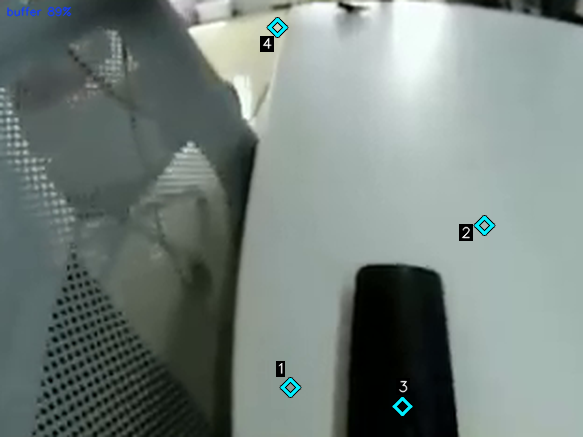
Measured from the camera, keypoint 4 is 3147 mm away.
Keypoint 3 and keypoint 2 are 119 mm apart.
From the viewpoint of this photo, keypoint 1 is 137 mm away.
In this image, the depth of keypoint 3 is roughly 106 mm.
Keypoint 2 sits 187 mm from the camera.
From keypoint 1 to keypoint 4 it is 3463 mm.
